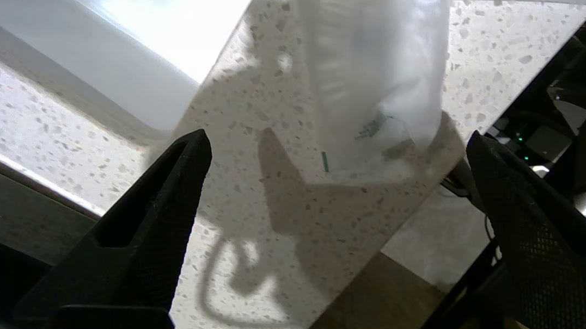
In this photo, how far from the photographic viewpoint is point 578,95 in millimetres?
339

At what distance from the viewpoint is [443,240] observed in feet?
3.718

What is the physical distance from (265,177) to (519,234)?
12.2 centimetres

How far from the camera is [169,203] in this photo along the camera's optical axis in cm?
10.0

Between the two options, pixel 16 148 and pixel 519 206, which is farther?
pixel 16 148

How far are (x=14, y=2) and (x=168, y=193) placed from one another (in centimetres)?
14.1

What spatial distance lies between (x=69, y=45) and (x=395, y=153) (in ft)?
0.544

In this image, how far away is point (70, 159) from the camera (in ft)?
0.635

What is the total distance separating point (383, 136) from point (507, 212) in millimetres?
68

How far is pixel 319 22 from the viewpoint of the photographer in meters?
0.162

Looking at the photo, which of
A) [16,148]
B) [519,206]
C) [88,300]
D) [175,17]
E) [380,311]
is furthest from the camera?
[380,311]

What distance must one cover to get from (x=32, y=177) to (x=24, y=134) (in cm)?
2.4

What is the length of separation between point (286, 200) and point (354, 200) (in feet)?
0.121

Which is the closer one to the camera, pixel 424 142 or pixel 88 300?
pixel 88 300

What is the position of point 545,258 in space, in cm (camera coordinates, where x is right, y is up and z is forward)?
(6.3, -2.3, 8.6)

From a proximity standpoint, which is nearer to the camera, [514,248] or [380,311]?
[514,248]

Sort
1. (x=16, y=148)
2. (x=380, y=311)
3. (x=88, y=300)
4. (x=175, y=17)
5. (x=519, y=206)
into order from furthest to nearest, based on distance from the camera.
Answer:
(x=380, y=311) → (x=16, y=148) → (x=175, y=17) → (x=519, y=206) → (x=88, y=300)

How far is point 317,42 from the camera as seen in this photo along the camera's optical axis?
0.165m

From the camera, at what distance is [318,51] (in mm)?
166

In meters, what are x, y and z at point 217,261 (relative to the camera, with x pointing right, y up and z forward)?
(-0.043, -0.056, 0.210)

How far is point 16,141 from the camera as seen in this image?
0.191 metres

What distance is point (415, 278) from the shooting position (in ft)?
3.758

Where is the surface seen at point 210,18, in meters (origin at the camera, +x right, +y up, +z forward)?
(-0.037, 0.067, 0.165)
